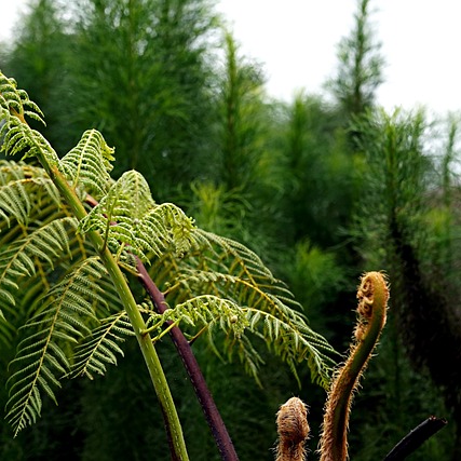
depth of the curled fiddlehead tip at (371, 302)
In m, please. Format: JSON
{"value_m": 2.2}

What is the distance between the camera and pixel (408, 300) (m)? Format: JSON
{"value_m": 3.4}

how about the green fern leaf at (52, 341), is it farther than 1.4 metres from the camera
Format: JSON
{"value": true}

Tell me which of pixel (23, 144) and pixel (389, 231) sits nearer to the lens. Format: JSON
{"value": "pixel (23, 144)"}

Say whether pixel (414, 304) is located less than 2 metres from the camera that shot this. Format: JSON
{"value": false}

